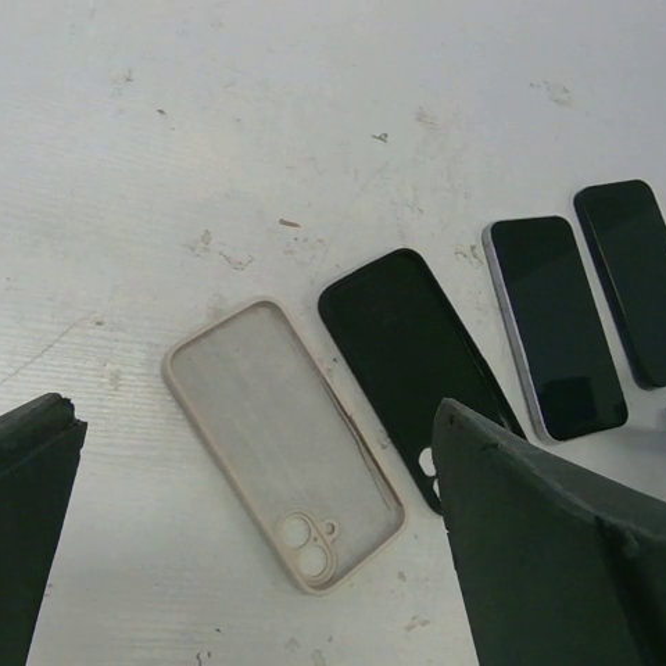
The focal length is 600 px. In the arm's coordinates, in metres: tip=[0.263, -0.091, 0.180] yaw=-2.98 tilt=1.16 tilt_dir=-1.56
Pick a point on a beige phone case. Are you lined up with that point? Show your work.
Beige phone case: pixel (283, 441)
Going straight down, the gripper lands at: (160, 450)
Gap right in the image ≈ 0.065 m
Gap up in the image ≈ 0.006 m
Image right, in the arm's axes = (cos(yaw), sin(yaw)) = (cos(-2.98), sin(-2.98)) = (-0.987, -0.161)
Image up, in the arm's axes = (-sin(yaw), cos(yaw)) = (0.161, -0.987)
Move = gap right * image right + gap up * image up = 0.065 * (-0.987, -0.161) + 0.006 * (0.161, -0.987) = (-0.063, -0.016) m
Goal = tip + move = (0.263, -0.091) + (-0.063, -0.016) = (0.200, -0.107) m
Length of the move = sqrt((-0.063)^2 + (-0.016)^2) = 0.065 m
Lined up (within 0.02 m)? 0.065 >= 0.02, so no
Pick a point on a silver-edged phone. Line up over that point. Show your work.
Silver-edged phone: pixel (552, 323)
Going straight down, the gripper lands at: (160, 450)
Gap right in the image ≈ 0.243 m
Gap up in the image ≈ 0.084 m
Image right, in the arm's axes = (cos(yaw), sin(yaw)) = (cos(-2.98), sin(-2.98)) = (-0.987, -0.161)
Image up, in the arm's axes = (-sin(yaw), cos(yaw)) = (0.161, -0.987)
Move = gap right * image right + gap up * image up = 0.243 * (-0.987, -0.161) + 0.084 * (0.161, -0.987) = (-0.226, -0.122) m
Goal = tip + move = (0.263, -0.091) + (-0.226, -0.122) = (0.037, -0.213) m
Length of the move = sqrt((-0.226)^2 + (-0.122)^2) = 0.257 m
Lined up to begin with (within 0.02 m)? 0.257 >= 0.02, so no
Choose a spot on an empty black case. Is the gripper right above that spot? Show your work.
Empty black case: pixel (410, 348)
Going straight down, the gripper lands at: (160, 450)
Gap right in the image ≈ 0.142 m
Gap up in the image ≈ 0.061 m
Image right, in the arm's axes = (cos(yaw), sin(yaw)) = (cos(-2.98), sin(-2.98)) = (-0.987, -0.161)
Image up, in the arm's axes = (-sin(yaw), cos(yaw)) = (0.161, -0.987)
Move = gap right * image right + gap up * image up = 0.142 * (-0.987, -0.161) + 0.061 * (0.161, -0.987) = (-0.130, -0.083) m
Goal = tip + move = (0.263, -0.091) + (-0.130, -0.083) = (0.133, -0.174) m
Length of the move = sqrt((-0.130)^2 + (-0.083)^2) = 0.154 m
Lined up (within 0.02 m)? 0.154 >= 0.02, so no
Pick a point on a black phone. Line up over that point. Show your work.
Black phone: pixel (645, 282)
Going straight down, the gripper lands at: (160, 450)
Gap right in the image ≈ 0.326 m
Gap up in the image ≈ 0.121 m
Image right, in the arm's axes = (cos(yaw), sin(yaw)) = (cos(-2.98), sin(-2.98)) = (-0.987, -0.161)
Image up, in the arm's axes = (-sin(yaw), cos(yaw)) = (0.161, -0.987)
Move = gap right * image right + gap up * image up = 0.326 * (-0.987, -0.161) + 0.121 * (0.161, -0.987) = (-0.302, -0.172) m
Goal = tip + move = (0.263, -0.091) + (-0.302, -0.172) = (-0.039, -0.263) m
Length of the move = sqrt((-0.302)^2 + (-0.172)^2) = 0.348 m
Lined up to begin with (within 0.02 m)? 0.348 >= 0.02, so no
